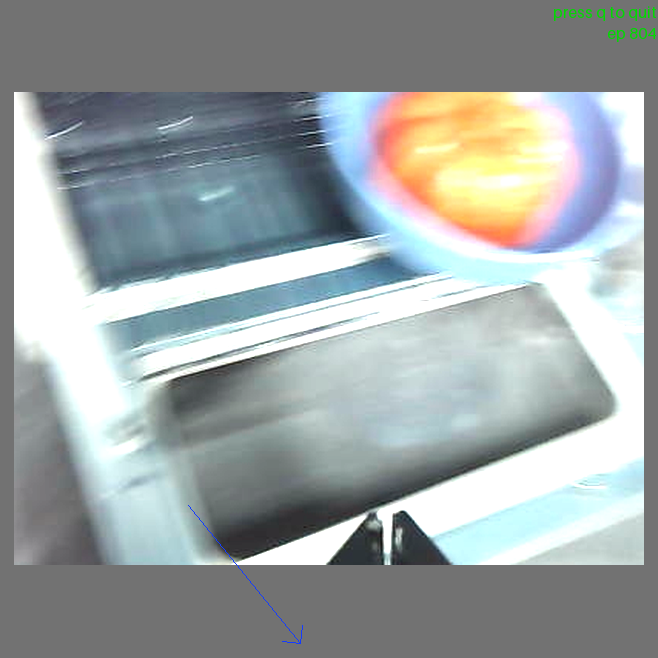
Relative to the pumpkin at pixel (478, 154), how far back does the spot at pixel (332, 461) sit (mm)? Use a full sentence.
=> How much farther the spot at pixel (332, 461) is than the pumpkin at pixel (478, 154) from the camera: 49 millimeters.
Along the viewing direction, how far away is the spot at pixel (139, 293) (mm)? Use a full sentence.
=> Seen from the camera, the spot at pixel (139, 293) lies at a depth of 333 millimeters.
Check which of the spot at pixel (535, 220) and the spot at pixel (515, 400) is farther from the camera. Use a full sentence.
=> Out of the spot at pixel (535, 220) and the spot at pixel (515, 400), the one further from the camera is the spot at pixel (515, 400).
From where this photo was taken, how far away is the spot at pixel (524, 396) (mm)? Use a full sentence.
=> The estimated depth of the spot at pixel (524, 396) from the camera is 389 millimeters.
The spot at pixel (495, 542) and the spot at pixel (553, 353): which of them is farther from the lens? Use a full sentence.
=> Given the spot at pixel (495, 542) and the spot at pixel (553, 353), the farther one from the lens is the spot at pixel (553, 353).
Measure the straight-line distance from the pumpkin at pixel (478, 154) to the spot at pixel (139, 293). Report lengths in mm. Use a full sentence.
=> The distance separating the pumpkin at pixel (478, 154) and the spot at pixel (139, 293) is roughly 165 millimeters.
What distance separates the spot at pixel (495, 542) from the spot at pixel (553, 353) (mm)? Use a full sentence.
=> As the crow flies, the spot at pixel (495, 542) to the spot at pixel (553, 353) is 146 millimeters.
